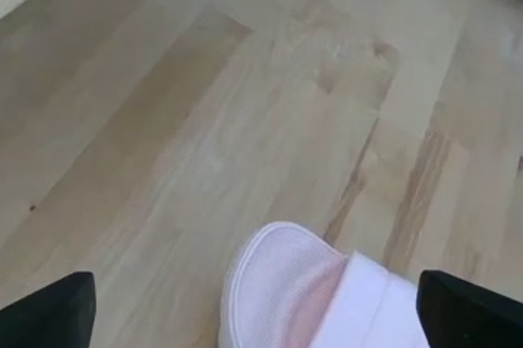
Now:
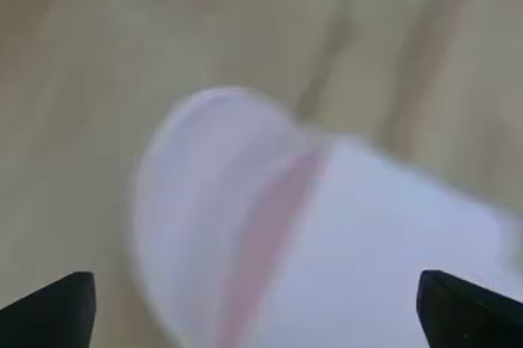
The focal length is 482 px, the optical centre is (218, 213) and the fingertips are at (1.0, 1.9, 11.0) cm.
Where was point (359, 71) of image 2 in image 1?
[370, 209]
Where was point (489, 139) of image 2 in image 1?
[467, 264]
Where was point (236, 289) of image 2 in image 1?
out of view
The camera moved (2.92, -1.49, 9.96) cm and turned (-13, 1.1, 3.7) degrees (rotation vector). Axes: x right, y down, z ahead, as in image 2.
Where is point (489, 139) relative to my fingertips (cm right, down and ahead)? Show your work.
In image 1: (467, 264)
Lens distortion: small
With the camera's turn undone = (467, 264) rotated by (13, -1.1, -3.7) degrees = (456, 138)
Parallax in x = 456 - 489 = -33 px
Pixels from centre = 456 - 218 = 238 px
Depth = (focal length × move right - pixels from centre × move ahead) / parallax = (482 × 2.92 - 238 × 9.96) / (-33) = (1407.44 - 2370.48) / (-33) = -963.04 / (-33) = 29.2 cm
Right of the camera ≈ 16.7 cm
Down from the camera ≈ -4.5 cm
Offset = (right, down, depth) - fingertips = (16.7, -4.5, 29.2) - (1.0, 1.9, 11.0) = (15.7, -6.4, 18.2) cm
Between the fingers? no
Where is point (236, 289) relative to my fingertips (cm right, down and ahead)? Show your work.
In image 1: out of view, so can't triangulate
Estimated depth ≈ 16.7 cm
Right of the camera = (x - centre x) × depth / focal length = (236 - 218) × 16.7 / 482 = 0.6 cm
Down from the camera = (y - centre y) × depth / focal length = (289 - 213) × 16.7 / 482 = 2.6 cm
Offset = (right, down, depth) - fingertips = (0.6, 2.6, 16.7) - (1.0, 1.9, 11.0) = (-0.4, 0.7, 5.7) cm
Between the fingers? no
